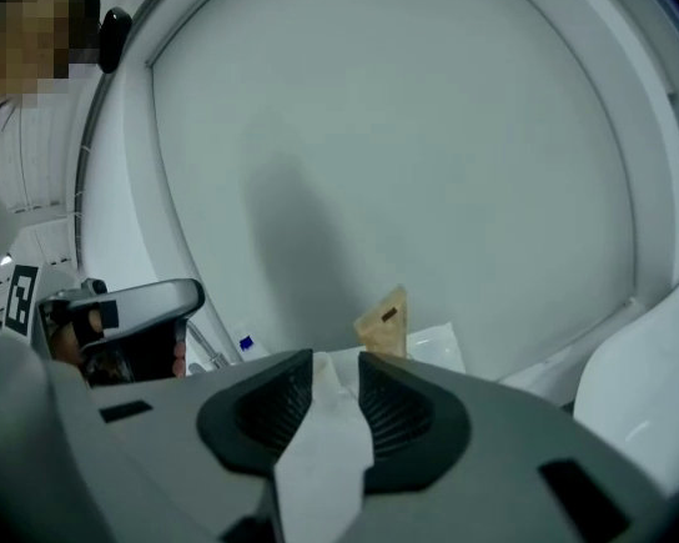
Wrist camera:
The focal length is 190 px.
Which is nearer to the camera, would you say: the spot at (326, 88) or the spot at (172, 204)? the spot at (326, 88)
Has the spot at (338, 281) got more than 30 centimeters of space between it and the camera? yes
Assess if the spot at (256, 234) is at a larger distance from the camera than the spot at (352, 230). yes
